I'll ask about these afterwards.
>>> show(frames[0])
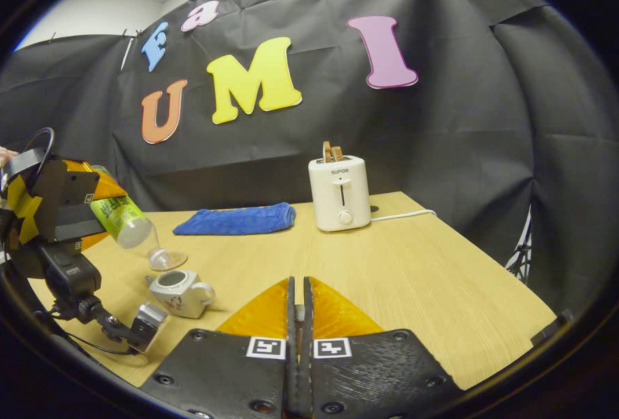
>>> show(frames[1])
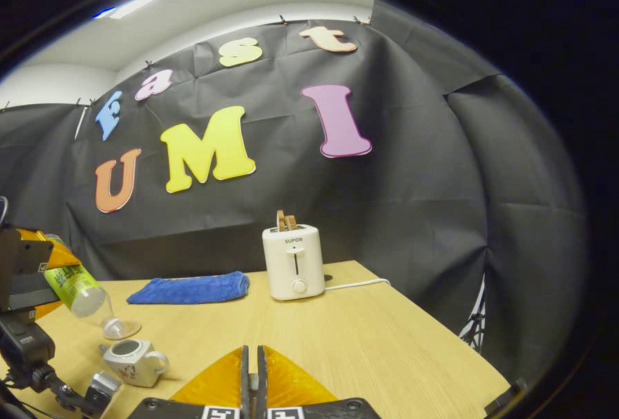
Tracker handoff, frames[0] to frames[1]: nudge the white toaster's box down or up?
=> down
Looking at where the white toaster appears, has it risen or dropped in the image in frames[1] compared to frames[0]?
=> dropped
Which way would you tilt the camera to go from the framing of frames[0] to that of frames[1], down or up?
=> up
